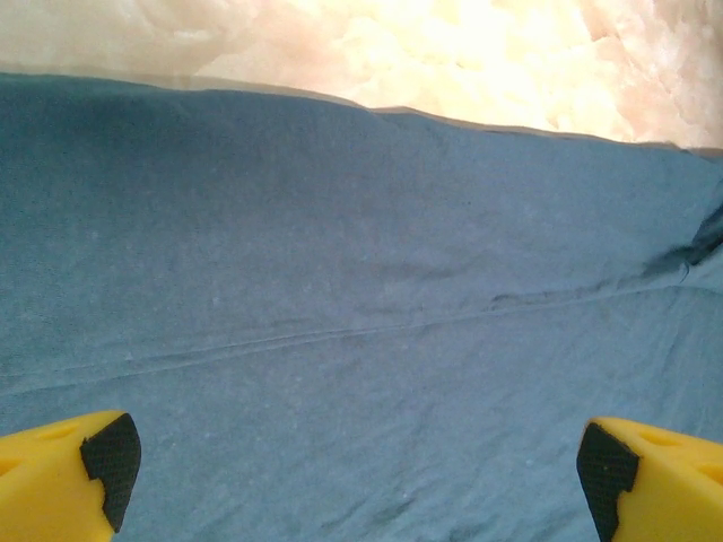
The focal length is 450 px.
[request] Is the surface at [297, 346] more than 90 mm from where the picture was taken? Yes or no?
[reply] yes
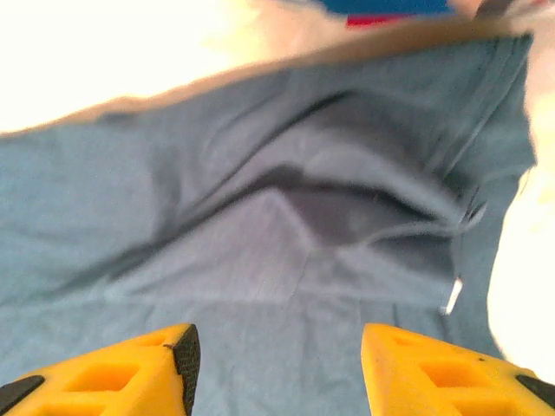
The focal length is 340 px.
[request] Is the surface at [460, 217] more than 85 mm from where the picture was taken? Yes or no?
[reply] yes
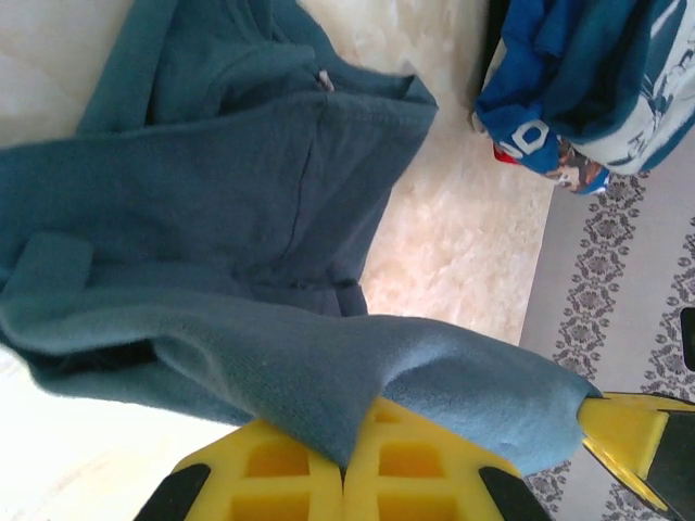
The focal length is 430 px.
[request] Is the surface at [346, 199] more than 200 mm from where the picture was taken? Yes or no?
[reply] yes
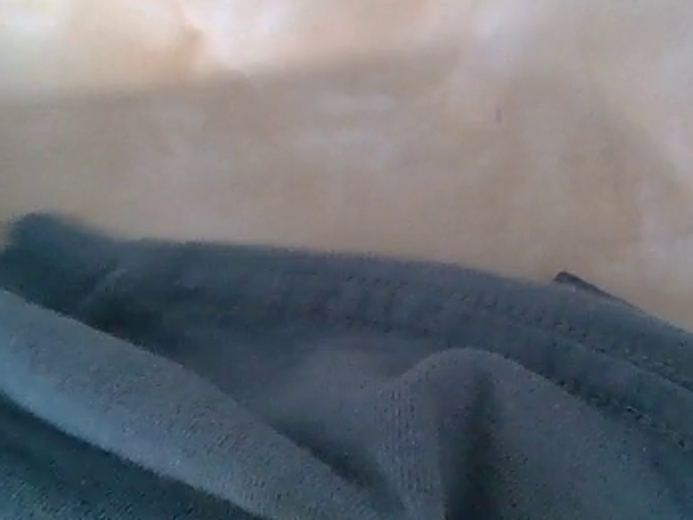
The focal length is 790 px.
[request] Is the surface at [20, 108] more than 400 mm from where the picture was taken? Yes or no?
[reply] no
